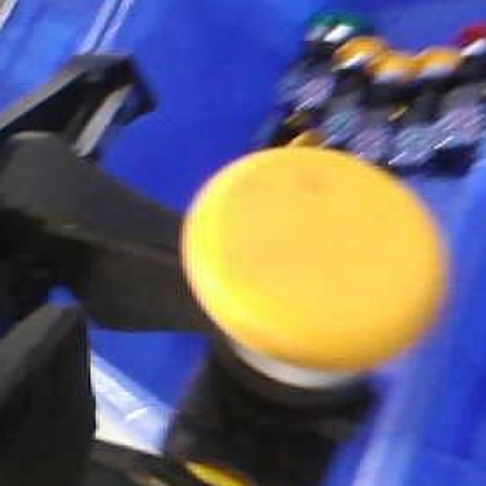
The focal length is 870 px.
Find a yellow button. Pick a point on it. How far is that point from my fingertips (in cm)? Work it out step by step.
Where the fingertips would meet: at (334, 359), depth ≈ 11.7 cm
Yellow button: at (314, 259), depth ≈ 12.2 cm
Forward = object depth - fingertip depth = 12.2 - 11.7 = 0.5 cm
Right of the fingertips ≈ -0.3 cm
Down from the fingertips ≈ -1.2 cm
Distance = √(forward² + right² + down²) = √(0.5² + (-0.3)² + (-1.2)²) = 1.3 cm
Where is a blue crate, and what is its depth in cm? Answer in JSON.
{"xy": [59, 11], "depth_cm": 98.8}
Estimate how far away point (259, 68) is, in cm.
67.3
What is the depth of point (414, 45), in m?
0.606
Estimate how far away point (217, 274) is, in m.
0.119
